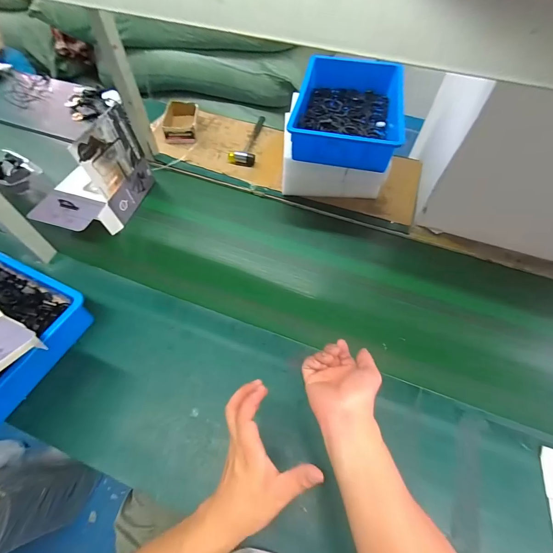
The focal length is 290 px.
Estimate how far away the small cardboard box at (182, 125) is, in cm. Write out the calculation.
Endpoints: (179, 101), (179, 144)
Real size ~ 15.0 cm
Size in the image = 144 - 101 = 43 px
Depth = focal length * real size / size in the image = 290 * 15.0 / 43 = 101.2 cm
